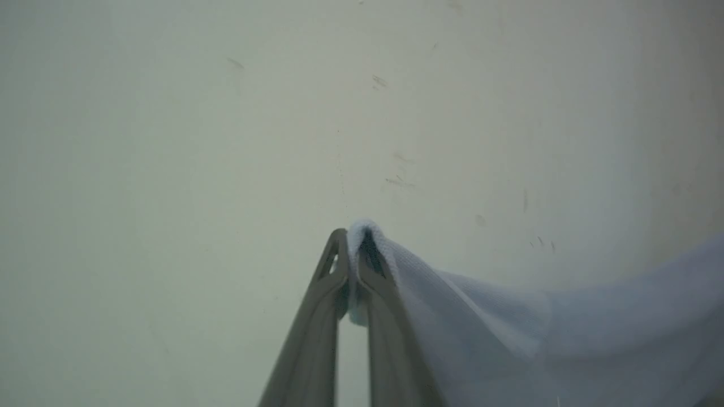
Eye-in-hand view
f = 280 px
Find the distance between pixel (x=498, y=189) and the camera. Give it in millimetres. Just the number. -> 251
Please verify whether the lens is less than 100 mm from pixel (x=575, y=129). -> no
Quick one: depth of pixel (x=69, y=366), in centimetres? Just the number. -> 19.9
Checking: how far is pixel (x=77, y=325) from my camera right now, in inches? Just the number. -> 7.7
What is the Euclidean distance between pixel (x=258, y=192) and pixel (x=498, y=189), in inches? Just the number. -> 8.0
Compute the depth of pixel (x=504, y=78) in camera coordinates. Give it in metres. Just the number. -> 0.240
